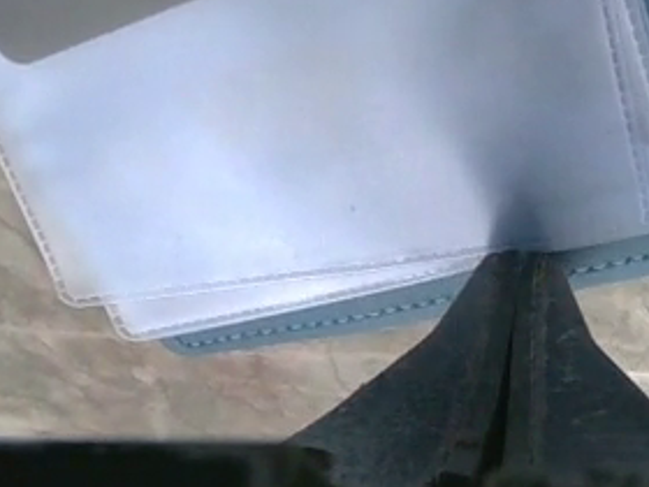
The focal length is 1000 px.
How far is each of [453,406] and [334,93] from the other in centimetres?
6.2

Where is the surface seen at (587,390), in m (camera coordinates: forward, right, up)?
(0.090, 0.024, -0.014)

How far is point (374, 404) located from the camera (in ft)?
0.298

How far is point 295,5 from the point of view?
134 millimetres

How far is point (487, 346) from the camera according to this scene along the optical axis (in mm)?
103

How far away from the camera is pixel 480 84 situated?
132 mm

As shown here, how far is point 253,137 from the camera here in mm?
148

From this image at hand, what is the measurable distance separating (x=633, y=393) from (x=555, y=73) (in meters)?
0.053

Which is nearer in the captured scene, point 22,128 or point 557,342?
point 557,342

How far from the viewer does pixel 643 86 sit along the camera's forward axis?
4.95 inches

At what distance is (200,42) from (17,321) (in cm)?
8.0

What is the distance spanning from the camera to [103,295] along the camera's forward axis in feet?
0.584

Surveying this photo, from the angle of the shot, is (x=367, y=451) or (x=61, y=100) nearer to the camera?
(x=367, y=451)

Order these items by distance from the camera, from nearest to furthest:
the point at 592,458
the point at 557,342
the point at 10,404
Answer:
1. the point at 592,458
2. the point at 557,342
3. the point at 10,404

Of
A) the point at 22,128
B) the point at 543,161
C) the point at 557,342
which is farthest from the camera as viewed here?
the point at 22,128

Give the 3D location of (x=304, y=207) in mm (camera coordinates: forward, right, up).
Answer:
(152, -2, 5)

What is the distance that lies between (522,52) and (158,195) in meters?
0.061

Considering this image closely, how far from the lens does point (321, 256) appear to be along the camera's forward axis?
156 mm

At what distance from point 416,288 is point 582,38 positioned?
4.9 cm

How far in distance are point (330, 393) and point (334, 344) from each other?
12 mm

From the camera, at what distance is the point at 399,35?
0.433 feet

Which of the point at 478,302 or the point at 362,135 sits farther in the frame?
the point at 362,135

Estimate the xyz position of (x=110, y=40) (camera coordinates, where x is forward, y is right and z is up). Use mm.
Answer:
(145, -28, 28)
